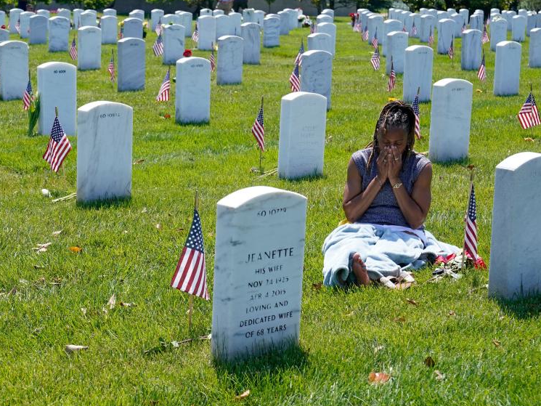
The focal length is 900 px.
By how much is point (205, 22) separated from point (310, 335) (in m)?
21.3

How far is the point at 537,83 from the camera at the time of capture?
18955 mm

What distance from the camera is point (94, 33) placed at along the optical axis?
20.6m

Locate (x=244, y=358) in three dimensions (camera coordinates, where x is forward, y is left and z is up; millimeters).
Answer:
(5253, 153, -908)

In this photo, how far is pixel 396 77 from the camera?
20.2m

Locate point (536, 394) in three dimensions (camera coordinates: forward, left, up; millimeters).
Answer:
(4840, -1426, -1025)

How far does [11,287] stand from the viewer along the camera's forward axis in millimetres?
6625

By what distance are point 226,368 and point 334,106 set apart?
440 inches

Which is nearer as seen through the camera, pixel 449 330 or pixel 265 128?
pixel 449 330

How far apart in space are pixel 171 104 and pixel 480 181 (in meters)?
6.96

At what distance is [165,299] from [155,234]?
167cm

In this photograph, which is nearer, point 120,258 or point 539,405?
point 539,405

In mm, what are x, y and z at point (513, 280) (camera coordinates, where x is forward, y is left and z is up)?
(6160, -1658, -531)

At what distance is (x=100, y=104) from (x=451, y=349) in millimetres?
4844

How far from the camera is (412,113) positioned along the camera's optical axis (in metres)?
6.89

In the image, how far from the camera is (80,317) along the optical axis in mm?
5967

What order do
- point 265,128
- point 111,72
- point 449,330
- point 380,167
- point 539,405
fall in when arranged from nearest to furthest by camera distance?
point 539,405 → point 449,330 → point 380,167 → point 265,128 → point 111,72

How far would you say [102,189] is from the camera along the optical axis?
9.10m

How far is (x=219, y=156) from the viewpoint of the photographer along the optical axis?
37.6 ft

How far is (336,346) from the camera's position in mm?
5433

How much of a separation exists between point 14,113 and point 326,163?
590cm

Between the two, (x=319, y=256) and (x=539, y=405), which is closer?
(x=539, y=405)

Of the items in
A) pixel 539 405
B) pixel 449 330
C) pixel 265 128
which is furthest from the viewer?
pixel 265 128
